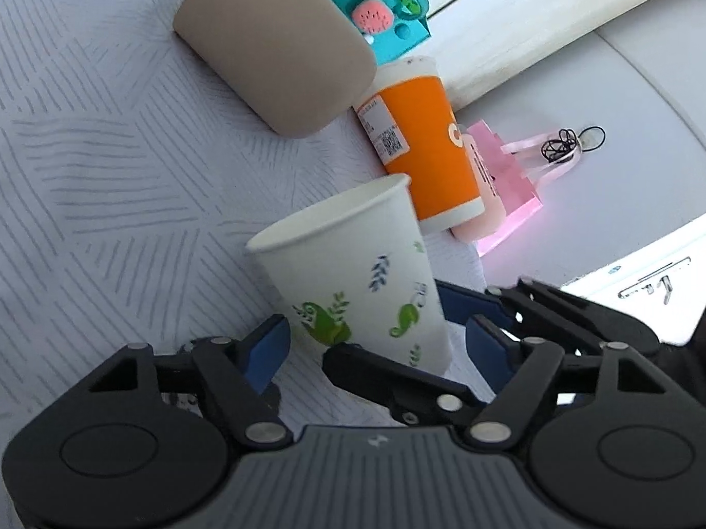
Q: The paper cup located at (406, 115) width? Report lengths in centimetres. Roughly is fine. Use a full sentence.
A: Width-wise, the paper cup located at (406, 115) comes in at 7 cm.
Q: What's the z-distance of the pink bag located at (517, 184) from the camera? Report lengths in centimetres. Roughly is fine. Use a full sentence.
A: The pink bag located at (517, 184) has a depth from the camera of 83 cm.
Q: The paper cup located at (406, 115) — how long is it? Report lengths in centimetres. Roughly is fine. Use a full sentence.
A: The longest measurement of the paper cup located at (406, 115) is around 13 cm.
